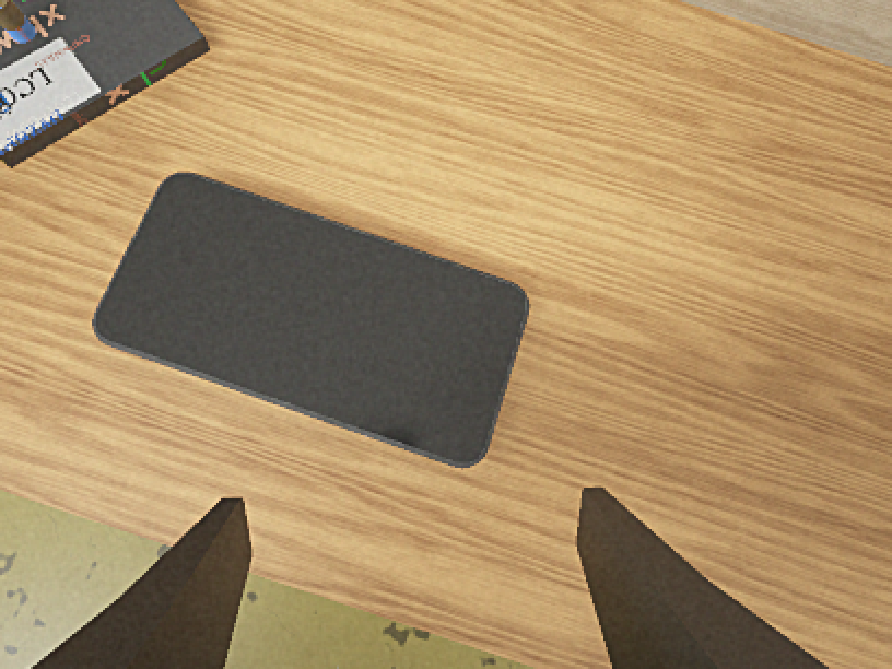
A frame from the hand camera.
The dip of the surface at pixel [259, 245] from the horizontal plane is 0 deg.
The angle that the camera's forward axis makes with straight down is 13 deg.
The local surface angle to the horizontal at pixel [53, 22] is 0 deg.
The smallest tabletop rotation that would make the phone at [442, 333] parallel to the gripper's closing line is 20 deg.
